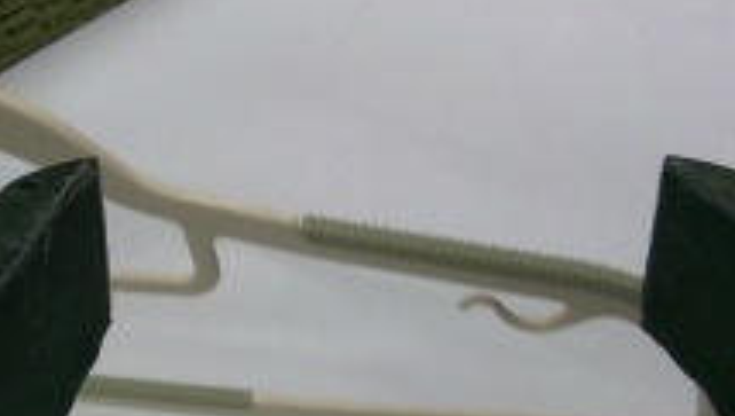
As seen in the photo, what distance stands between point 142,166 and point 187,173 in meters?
0.03

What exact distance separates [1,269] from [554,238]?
0.781 ft

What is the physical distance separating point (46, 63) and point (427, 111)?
0.25 m

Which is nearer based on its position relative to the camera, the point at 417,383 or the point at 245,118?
the point at 417,383

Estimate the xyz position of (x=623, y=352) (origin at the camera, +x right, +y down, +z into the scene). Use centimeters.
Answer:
(7.9, 4.4, 24.2)

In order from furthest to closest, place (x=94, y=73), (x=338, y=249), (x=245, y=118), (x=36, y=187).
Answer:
(x=94, y=73) > (x=245, y=118) > (x=338, y=249) > (x=36, y=187)

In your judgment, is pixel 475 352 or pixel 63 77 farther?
pixel 63 77

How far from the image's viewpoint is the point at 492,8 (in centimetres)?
42.2

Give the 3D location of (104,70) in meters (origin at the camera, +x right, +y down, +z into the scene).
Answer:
(-0.159, -0.083, 0.436)

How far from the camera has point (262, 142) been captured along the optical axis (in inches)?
14.03

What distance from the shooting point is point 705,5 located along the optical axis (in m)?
0.39

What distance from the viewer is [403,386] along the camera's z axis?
0.798ft

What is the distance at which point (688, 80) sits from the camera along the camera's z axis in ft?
1.13

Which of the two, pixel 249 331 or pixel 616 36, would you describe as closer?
pixel 249 331

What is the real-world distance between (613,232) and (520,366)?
0.07m

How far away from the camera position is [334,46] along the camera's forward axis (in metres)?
0.42

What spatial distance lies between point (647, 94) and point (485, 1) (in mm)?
126

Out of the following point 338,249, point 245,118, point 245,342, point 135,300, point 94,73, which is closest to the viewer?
point 338,249

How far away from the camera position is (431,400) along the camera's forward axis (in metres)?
0.24

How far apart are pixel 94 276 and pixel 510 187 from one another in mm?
236

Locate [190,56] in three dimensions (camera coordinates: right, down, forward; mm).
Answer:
(-106, -90, 433)

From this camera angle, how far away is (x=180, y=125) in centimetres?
37.7

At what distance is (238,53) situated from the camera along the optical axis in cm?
42.7
